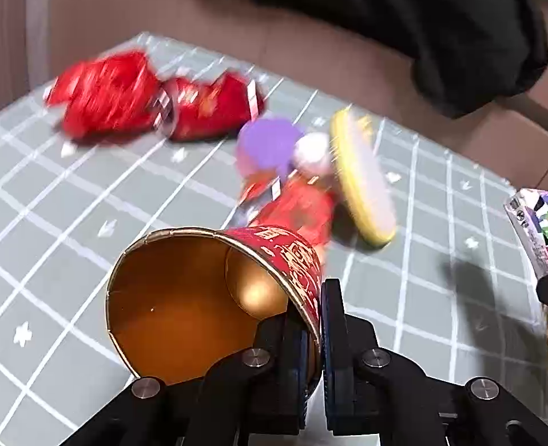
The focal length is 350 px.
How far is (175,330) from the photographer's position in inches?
4.84

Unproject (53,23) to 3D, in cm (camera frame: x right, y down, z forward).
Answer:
(-46.4, -38.6, 52.5)

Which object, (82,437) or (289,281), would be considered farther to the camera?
(289,281)

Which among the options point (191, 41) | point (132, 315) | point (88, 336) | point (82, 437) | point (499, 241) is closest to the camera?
point (82, 437)

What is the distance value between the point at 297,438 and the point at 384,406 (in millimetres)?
131

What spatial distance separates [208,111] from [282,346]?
250 mm

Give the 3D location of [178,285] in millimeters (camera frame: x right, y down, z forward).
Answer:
(-36, 24, 128)

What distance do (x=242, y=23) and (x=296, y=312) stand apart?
1.454 ft

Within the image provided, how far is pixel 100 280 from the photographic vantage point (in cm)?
20.5

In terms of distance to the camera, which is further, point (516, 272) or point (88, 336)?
point (516, 272)

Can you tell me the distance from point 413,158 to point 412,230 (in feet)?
0.40

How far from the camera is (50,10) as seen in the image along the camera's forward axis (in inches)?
20.04

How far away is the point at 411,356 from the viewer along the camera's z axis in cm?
21.5

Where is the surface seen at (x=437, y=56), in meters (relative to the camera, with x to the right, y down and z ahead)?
(0.189, -0.195, 0.347)

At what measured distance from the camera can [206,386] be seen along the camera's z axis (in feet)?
0.22

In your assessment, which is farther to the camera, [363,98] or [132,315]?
[363,98]

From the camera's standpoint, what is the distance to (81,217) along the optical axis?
23.2cm

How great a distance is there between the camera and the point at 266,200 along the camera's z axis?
253mm

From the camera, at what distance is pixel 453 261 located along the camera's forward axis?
286 millimetres

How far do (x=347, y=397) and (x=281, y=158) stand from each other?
0.764 ft

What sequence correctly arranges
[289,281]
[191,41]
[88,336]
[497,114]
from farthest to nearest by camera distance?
[191,41], [497,114], [88,336], [289,281]

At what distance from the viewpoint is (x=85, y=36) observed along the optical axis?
1.710 ft

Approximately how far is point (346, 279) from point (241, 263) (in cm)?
12.4
